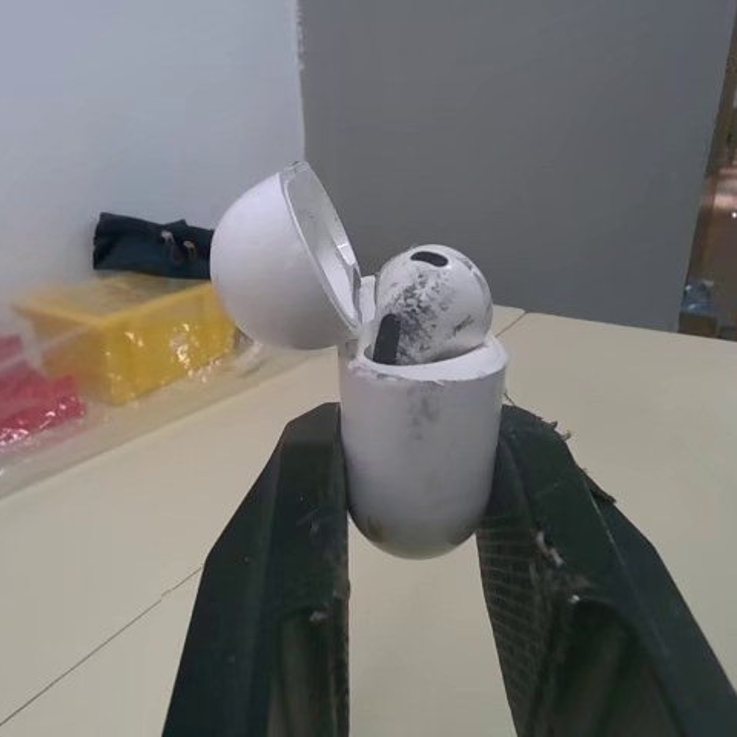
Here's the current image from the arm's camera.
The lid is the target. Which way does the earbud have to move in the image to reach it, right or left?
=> Left
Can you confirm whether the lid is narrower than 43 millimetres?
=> Yes
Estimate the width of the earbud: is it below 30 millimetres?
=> Yes
